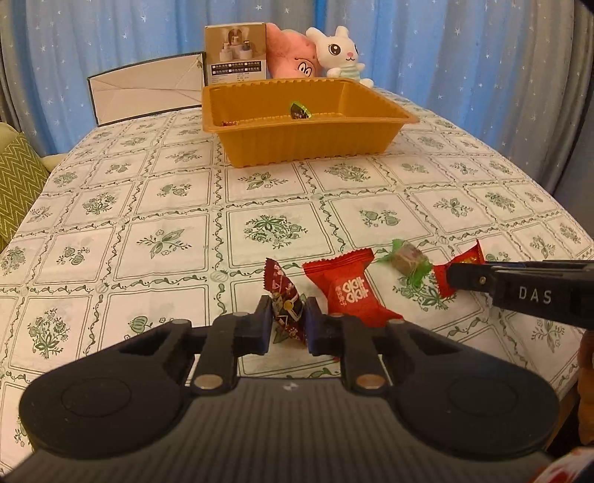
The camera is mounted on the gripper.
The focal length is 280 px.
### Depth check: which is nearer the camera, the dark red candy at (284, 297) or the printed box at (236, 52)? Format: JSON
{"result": "dark red candy"}

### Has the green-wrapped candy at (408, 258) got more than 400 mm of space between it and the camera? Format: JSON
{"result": false}

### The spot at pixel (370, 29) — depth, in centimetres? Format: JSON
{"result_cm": 63.8}

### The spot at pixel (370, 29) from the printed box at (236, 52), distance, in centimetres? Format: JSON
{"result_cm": 44.6}

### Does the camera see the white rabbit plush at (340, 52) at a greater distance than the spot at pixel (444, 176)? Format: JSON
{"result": true}

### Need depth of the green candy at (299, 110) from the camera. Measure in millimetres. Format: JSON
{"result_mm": 379}

